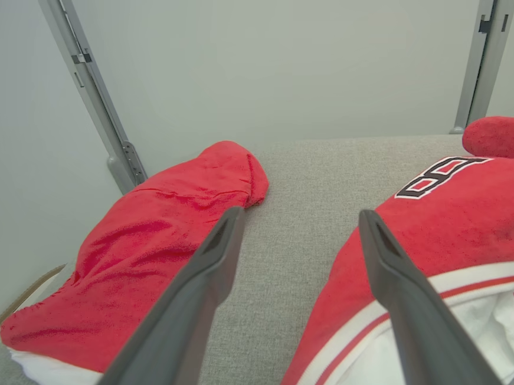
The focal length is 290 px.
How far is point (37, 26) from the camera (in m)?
0.56
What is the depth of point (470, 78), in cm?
69.3
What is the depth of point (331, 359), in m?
0.15
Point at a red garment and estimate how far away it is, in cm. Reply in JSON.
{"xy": [76, 328], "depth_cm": 19.5}
